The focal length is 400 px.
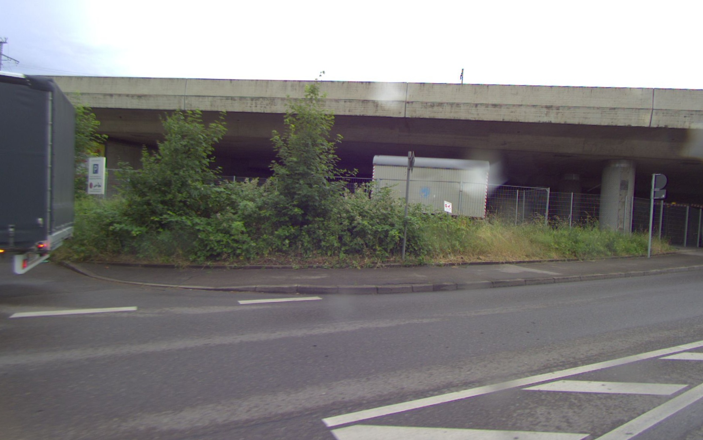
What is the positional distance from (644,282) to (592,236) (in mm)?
5663

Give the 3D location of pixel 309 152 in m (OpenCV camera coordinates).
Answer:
(-1.11, -1.71, 10.46)

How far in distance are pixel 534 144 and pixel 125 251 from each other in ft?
67.1

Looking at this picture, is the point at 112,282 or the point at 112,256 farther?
the point at 112,256

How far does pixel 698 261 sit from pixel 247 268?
15557 mm

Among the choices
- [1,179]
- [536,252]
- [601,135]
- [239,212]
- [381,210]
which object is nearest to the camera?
[1,179]

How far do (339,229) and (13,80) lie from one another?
6.83m

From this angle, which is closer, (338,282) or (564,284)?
(338,282)

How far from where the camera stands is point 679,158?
21.6 m

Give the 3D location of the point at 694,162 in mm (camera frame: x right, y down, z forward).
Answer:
(19285, -3106, 22415)

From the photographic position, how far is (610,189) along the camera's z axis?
22.3 m

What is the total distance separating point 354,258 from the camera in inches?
396

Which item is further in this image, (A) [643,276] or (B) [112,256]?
(A) [643,276]

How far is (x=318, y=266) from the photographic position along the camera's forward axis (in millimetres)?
9631

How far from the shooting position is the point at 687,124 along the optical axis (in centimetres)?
1847

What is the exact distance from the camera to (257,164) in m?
41.5

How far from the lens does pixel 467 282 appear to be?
8.73 m

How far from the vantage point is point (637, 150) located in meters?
21.2

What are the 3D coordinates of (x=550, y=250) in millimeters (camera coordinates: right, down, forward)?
(6623, 966, 13271)

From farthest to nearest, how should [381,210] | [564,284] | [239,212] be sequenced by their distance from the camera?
[381,210] → [239,212] → [564,284]

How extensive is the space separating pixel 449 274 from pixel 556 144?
54.1 feet

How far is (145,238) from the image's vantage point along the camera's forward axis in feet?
31.9

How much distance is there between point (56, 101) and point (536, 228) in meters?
14.4
